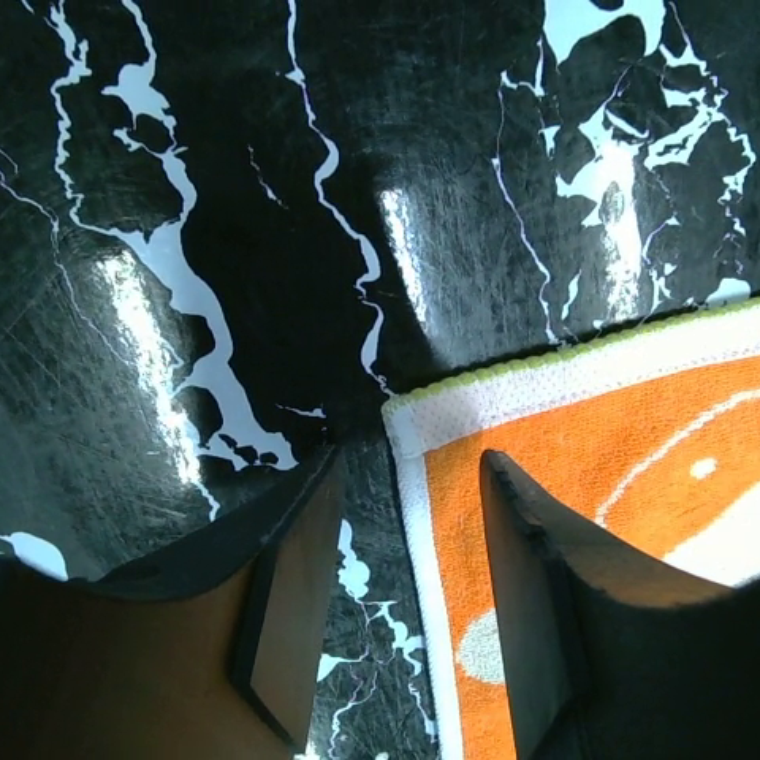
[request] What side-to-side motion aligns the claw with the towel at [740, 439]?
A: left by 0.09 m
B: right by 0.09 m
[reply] B: right by 0.09 m
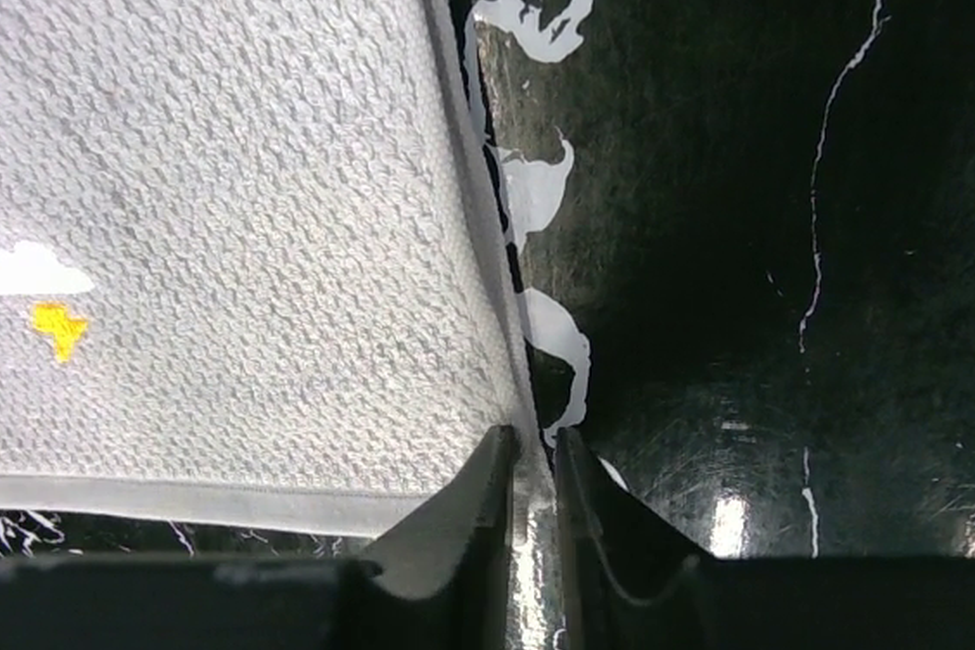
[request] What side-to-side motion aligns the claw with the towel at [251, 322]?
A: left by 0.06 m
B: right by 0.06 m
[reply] A: left by 0.06 m
